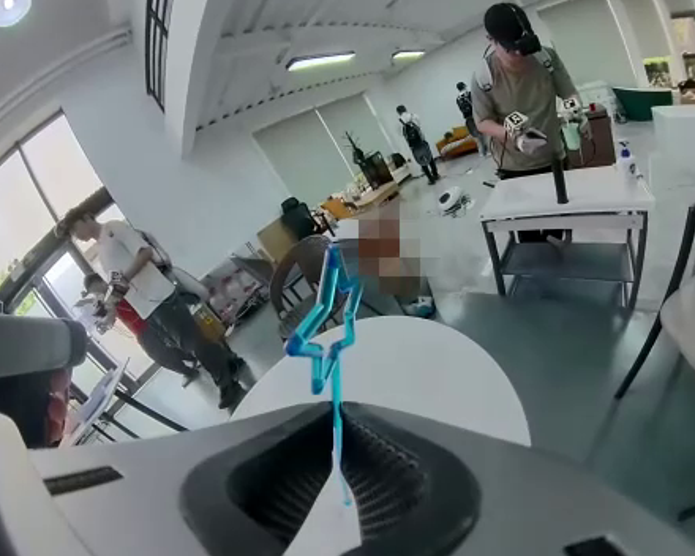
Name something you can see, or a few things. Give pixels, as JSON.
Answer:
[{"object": "star stick", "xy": [327, 315]}]

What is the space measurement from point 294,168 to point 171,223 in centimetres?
239.8

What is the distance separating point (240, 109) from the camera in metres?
3.42

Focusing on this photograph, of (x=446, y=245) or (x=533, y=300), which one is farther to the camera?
(x=446, y=245)

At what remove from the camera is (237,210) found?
3.68m

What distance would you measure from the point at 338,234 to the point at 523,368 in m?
1.52

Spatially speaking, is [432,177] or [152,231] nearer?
[152,231]

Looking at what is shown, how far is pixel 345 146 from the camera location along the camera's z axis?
4.82 meters

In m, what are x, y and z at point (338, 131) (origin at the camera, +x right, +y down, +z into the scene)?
(-0.178, -3.163, 4.716)

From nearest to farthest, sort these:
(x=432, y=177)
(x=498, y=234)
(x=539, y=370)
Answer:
(x=539, y=370) < (x=498, y=234) < (x=432, y=177)

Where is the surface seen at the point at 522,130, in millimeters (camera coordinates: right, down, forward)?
(752, -643, 807)

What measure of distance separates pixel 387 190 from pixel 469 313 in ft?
12.09

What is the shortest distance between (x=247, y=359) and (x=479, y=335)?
2.12 m

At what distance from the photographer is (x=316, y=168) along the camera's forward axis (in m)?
4.54

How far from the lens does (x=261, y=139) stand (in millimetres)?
3870

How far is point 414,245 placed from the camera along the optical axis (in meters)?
2.76

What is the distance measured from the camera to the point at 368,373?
1.258 ft

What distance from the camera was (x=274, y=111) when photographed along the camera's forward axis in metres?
3.89
